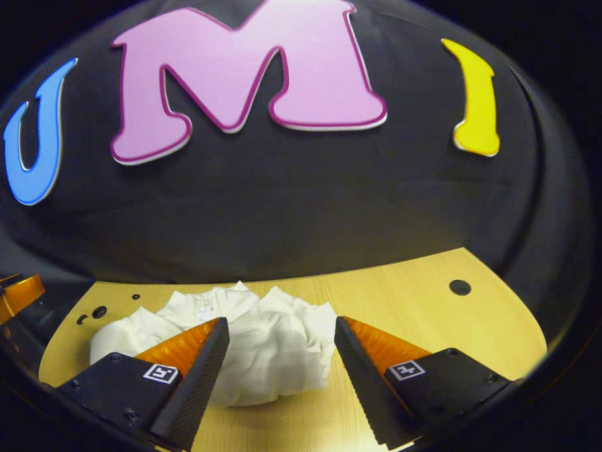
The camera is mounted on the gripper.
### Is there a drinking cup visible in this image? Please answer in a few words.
No, there is no cup.

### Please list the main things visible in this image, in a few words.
White crumpled cloth, wooden surface, colored letters, black backdrop, gripper fingers

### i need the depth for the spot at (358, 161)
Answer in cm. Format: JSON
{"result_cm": 28.6}

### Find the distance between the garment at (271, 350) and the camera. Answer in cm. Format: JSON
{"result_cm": 26.5}

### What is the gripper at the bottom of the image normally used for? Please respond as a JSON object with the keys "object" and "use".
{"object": "gripper", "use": "grasping and holding objects"}

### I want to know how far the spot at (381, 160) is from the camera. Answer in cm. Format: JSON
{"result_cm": 29.0}

